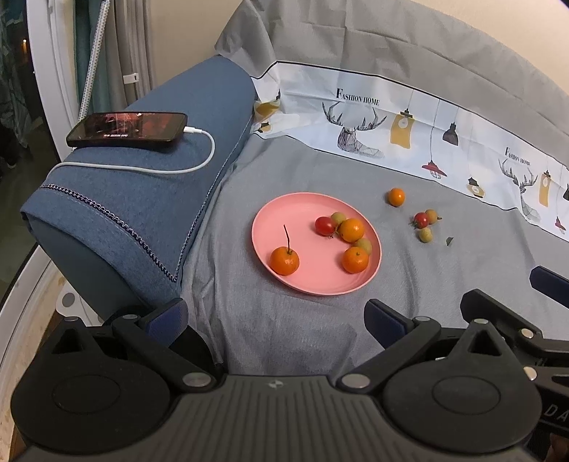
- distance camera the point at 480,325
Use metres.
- The depth is 0.079 m.
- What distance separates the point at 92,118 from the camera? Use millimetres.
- I'd say 284 mm.
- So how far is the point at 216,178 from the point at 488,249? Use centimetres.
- Best guess: 56.7 cm.
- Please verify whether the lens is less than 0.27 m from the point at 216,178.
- Nope
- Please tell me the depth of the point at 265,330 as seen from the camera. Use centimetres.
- Roughly 31.4 cm from the viewpoint.
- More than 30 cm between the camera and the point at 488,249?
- Yep
